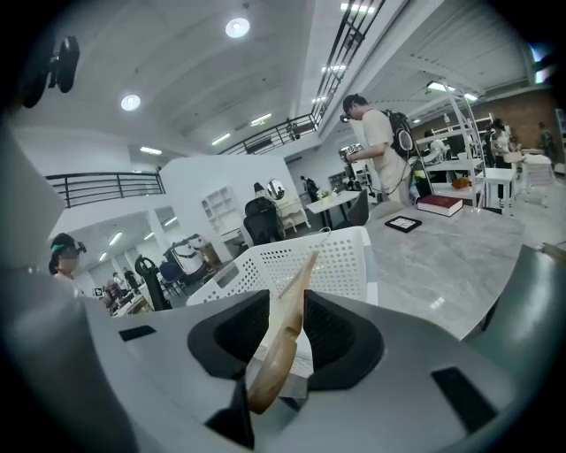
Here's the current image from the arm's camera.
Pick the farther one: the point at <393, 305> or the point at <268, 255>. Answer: The point at <268, 255>.
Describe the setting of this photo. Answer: It is a large, bright indoor workspace with white walls, ceiling lights and an upper level with black railings.
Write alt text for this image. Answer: Wide-angle view of a gripper holding a wooden item near a white basket, with people in a large workspace behind it.
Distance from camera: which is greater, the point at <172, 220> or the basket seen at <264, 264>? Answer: The point at <172, 220>.
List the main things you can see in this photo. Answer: A gripper holding a wooden item, a white perforated basket, a table with a dark red book and a black-framed item, chairs, shelves and several people.
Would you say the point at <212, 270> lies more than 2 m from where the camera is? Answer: Yes.
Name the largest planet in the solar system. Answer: Jupiter
